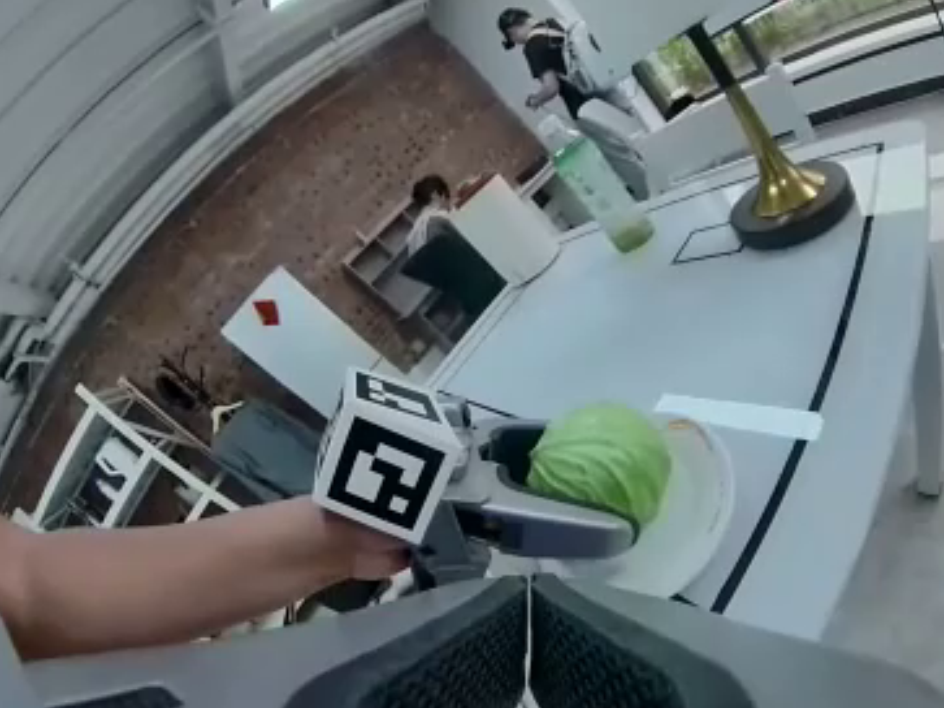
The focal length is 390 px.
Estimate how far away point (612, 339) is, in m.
0.434
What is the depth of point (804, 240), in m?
0.303
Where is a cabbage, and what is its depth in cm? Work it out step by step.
Position in the image: (607, 454)
Opposite edges: (541, 435), (666, 479)
Apparent size = √((666 − 541)² + (479 − 435)²) = 133 px
Real size ≈ 8.3 cm
Depth = focal length × real size / apparent size = 390 × 8.3 / 133 = 24.3 cm
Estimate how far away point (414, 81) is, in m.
2.850
